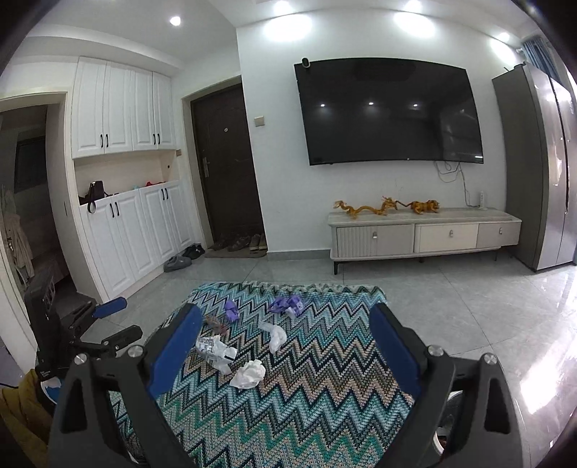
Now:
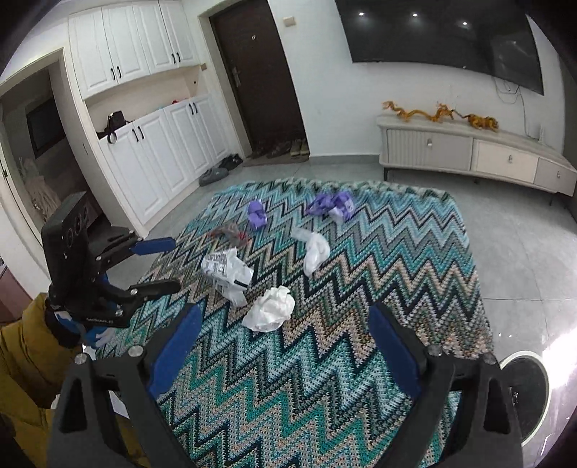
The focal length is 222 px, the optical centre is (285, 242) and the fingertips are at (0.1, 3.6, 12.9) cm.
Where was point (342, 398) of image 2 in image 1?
[303, 422]
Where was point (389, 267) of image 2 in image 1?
[328, 345]
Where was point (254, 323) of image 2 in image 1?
[238, 383]
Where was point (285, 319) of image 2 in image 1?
[260, 380]
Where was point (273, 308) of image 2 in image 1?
[252, 373]
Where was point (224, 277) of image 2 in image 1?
[215, 354]
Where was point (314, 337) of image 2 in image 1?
[280, 389]
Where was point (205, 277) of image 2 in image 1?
[196, 355]
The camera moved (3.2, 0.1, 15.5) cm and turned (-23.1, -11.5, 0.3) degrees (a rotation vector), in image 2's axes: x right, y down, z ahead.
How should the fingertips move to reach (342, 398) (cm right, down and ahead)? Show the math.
Match in image 1: (303, 422)
Lens distortion: too large to triangulate
Depth ≈ 16.9 cm
Right of the camera ≈ 5.5 cm
Down from the camera ≈ 15.0 cm
From the fingertips = (right, down, depth) - fingertips = (5.5, 15.0, 16.9) - (0.1, 3.6, 12.9) = (5.4, 11.4, 4.0) cm
Would the fingertips close on that exact spot? no
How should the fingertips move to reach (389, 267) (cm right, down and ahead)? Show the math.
Match in image 1: (328, 345)
Lens distortion: too large to triangulate
Depth ≈ 27.4 cm
Right of the camera ≈ 13.9 cm
Down from the camera ≈ 3.3 cm
From the fingertips = (right, down, depth) - fingertips = (13.9, 3.3, 27.4) - (0.1, 3.6, 12.9) = (13.8, -0.3, 14.5) cm
Would the fingertips close on that exact spot? no
